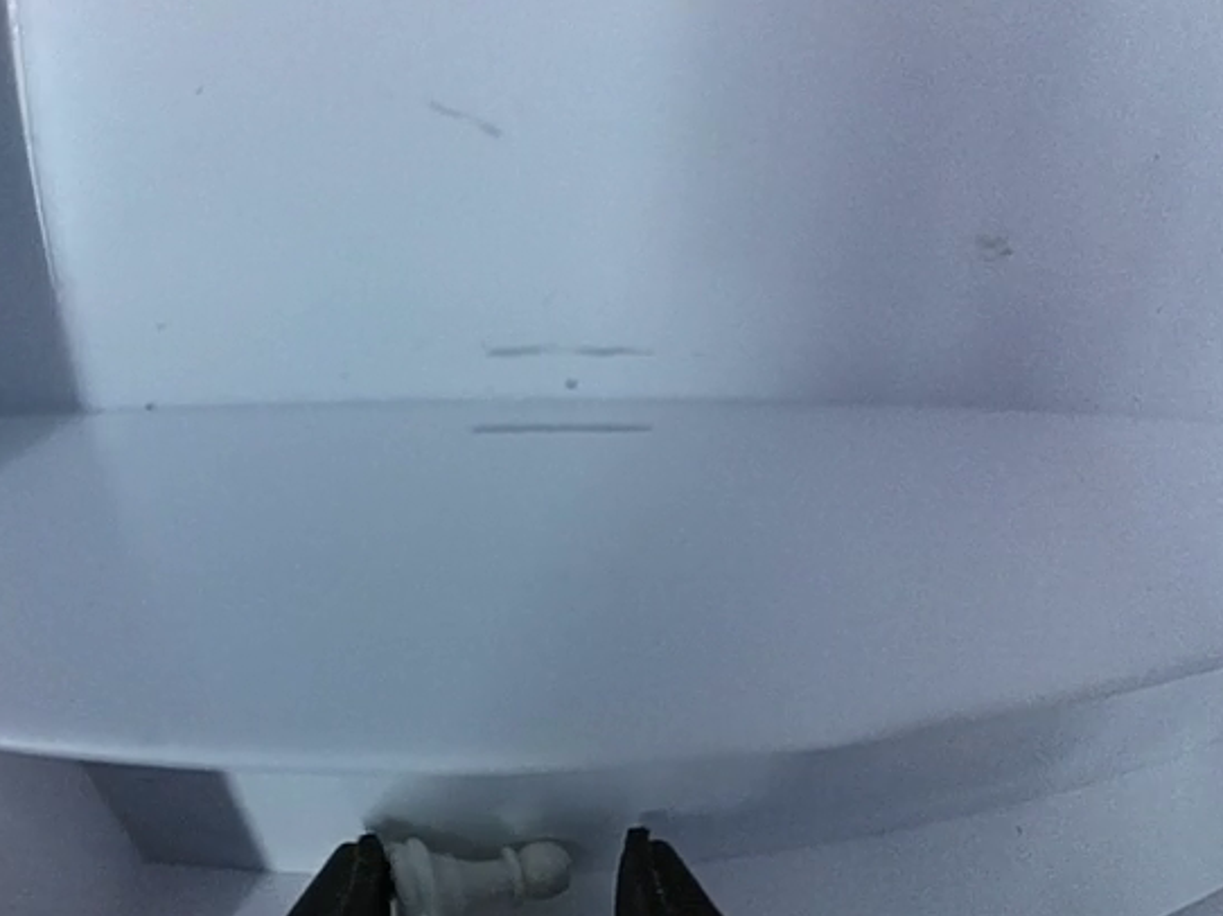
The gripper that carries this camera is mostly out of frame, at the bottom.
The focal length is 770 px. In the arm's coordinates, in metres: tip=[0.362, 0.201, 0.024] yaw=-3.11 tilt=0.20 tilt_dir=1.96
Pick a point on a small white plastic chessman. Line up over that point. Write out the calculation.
Small white plastic chessman: at (438, 887)
Going straight down, the gripper lands at: (503, 876)
Error right in the picture ≈ -0.008 m
Error up in the picture ≈ 0.005 m
Picture right, in the arm's axes = (cos(yaw), sin(yaw)) = (cos(-3.11), sin(-3.11)) = (-1.000, -0.032)
Picture up, in the arm's axes = (-sin(yaw), cos(yaw)) = (0.032, -1.000)
Move = error right * picture right + error up * picture up = -0.008 * (-1.000, -0.032) + 0.005 * (0.032, -1.000) = (0.008, -0.005) m
New position = tip + move = (0.362, 0.201) + (0.008, -0.005) = (0.370, 0.196) m
Distance to move = sqrt(0.008^2 + (-0.005)^2) = 0.009 m
Lined up before moving (within 0.02 m)? 0.009 < 0.02, so yes
